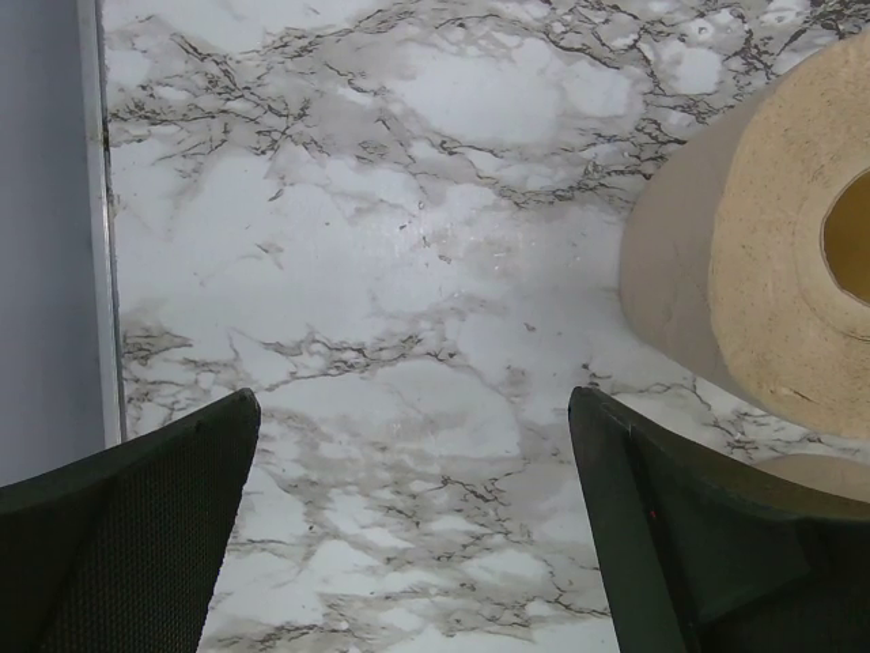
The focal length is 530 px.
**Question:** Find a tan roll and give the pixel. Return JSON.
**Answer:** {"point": [761, 259]}

